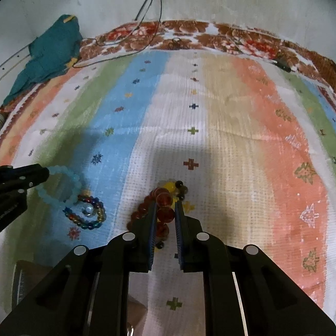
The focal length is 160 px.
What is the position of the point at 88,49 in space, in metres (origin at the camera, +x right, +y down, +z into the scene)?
(-0.401, -0.592, 0.554)

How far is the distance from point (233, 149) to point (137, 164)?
0.14 m

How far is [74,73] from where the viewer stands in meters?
0.45

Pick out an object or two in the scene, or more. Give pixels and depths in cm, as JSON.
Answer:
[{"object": "striped cloth", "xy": [220, 108], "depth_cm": 26.3}]

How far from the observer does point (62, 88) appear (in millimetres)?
391

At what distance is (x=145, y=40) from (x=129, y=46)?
3.34 inches

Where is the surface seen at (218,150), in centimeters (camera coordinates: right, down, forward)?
(7.1, -2.4, 21.5)

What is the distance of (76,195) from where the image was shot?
0.20 metres

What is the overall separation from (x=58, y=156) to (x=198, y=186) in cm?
24.6

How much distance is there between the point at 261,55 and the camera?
43.1 centimetres

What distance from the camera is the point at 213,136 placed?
0.750 ft

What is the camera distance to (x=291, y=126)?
236 mm

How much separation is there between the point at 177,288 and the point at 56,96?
0.55m

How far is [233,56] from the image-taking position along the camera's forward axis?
1.365ft

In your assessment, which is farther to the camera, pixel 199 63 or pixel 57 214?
pixel 199 63

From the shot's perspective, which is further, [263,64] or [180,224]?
[263,64]

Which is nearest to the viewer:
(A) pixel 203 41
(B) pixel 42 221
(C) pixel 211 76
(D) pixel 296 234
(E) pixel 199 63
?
(D) pixel 296 234

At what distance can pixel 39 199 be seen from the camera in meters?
0.19
